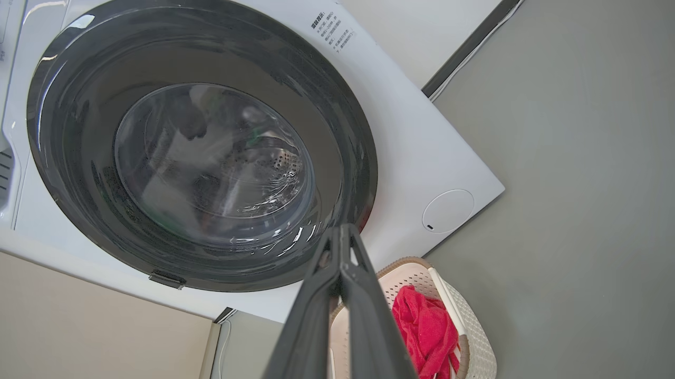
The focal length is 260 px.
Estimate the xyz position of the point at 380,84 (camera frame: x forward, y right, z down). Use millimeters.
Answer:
(376, 63, -184)

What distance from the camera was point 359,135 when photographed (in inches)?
14.84

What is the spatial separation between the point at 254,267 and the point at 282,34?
15.25 inches

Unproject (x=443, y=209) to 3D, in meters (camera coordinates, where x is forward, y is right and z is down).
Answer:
(0.529, 0.217, -0.001)

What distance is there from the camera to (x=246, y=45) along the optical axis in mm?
293

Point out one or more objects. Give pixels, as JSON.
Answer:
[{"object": "basket", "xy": [474, 336]}]

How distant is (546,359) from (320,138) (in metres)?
0.45

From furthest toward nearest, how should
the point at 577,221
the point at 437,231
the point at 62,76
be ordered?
1. the point at 437,231
2. the point at 577,221
3. the point at 62,76

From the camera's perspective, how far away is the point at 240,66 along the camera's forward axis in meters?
0.31

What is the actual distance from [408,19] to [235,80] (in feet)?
2.82

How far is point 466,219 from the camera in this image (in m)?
0.56

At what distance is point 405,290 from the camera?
1.593 ft

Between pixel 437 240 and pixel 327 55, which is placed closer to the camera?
pixel 327 55

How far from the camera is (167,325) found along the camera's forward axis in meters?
1.39

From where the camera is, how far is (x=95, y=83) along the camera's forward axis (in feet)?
1.01

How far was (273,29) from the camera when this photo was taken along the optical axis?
28.4 cm

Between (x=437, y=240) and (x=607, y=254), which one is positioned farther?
(x=437, y=240)

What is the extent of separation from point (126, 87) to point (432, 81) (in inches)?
40.29
